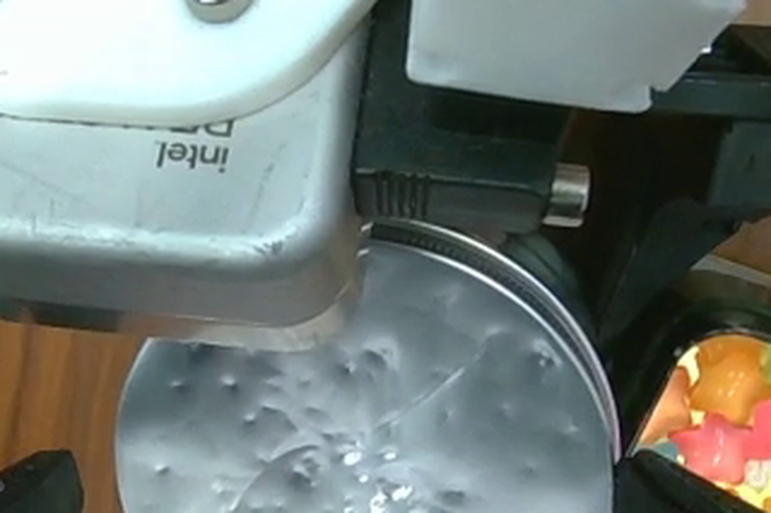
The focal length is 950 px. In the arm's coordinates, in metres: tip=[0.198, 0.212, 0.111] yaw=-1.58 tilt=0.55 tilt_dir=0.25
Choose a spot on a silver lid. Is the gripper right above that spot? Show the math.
Silver lid: at (374, 511)
Where the gripper would land: (349, 447)
Error right in the picture ≈ 0.004 m
Error up in the picture ≈ -0.011 m
Picture right, in the arm's axes = (cos(yaw), sin(yaw)) = (cos(-1.58), sin(-1.58)) = (-0.009, -1.000)
Picture up, in the arm's axes = (-sin(yaw), cos(yaw)) = (1.000, -0.009)
Move = error right * picture right + error up * picture up = 0.004 * (-0.009, -1.000) + (-0.011) * (1.000, -0.009) = (-0.011, -0.004) m
Target = tip + move = (0.198, 0.212) + (-0.011, -0.004) = (0.187, 0.208) m
Length of the move = sqrt((-0.011)^2 + (-0.004)^2) = 0.012 m
Lined up (within 0.02 m)? 0.012 < 0.02, so yes
